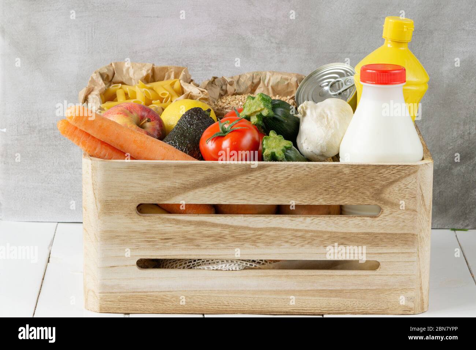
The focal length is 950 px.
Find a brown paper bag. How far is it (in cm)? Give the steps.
Location: (134, 77)
Edges: (79, 91), (205, 90)
Span in pixels = √((205 - 79)² + (91 - 90)²) = 126 px
Actual span ≈ 16.2 cm
Depth = focal length × actual span / span in pixels = 950 × 16.2 / 126 = 122.1 cm
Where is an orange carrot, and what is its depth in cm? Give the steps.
Location: (123, 137)
Edges: (66, 112), (195, 160)
Span in pixels = √((195 - 66)² + (160 - 112)²) = 138 px
Actual span ≈ 14.2 cm
Depth = focal length × actual span / span in pixels = 950 × 14.2 / 138 = 97.8 cm
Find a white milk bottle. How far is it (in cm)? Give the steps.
Location: (380, 126)
Edges: (367, 213), (389, 65)
Span in pixels = √((389 - 367)² + (213 - 65)²) = 150 px
Actual span ≈ 14.9 cm
Depth = focal length × actual span / span in pixels = 950 × 14.9 / 150 = 94.4 cm
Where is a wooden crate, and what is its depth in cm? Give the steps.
Location: (254, 236)
Edges: (85, 236), (428, 238)
Span in pixels = √((428 - 85)² + (238 - 236)²) = 343 px
Actual span ≈ 34.5 cm
Depth = focal length × actual span / span in pixels = 950 × 34.5 / 343 = 95.6 cm
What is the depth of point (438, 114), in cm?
129.1
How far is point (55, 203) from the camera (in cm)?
134.1
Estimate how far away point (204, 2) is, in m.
1.258
